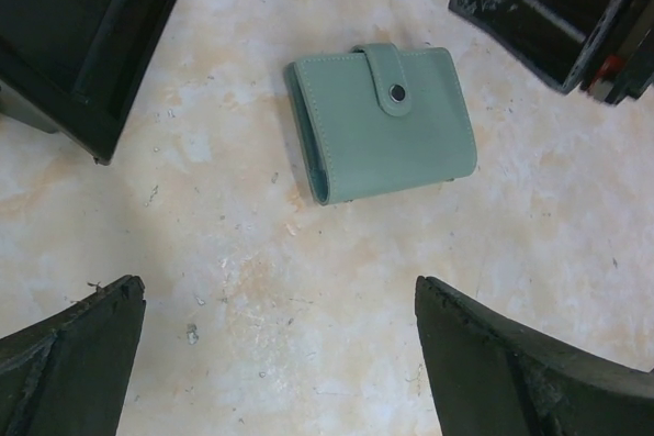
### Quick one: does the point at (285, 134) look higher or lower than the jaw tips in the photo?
higher

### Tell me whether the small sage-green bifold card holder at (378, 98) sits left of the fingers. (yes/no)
no

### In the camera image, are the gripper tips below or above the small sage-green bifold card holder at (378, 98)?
below

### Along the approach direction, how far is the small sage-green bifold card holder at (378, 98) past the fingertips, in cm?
13.2 cm

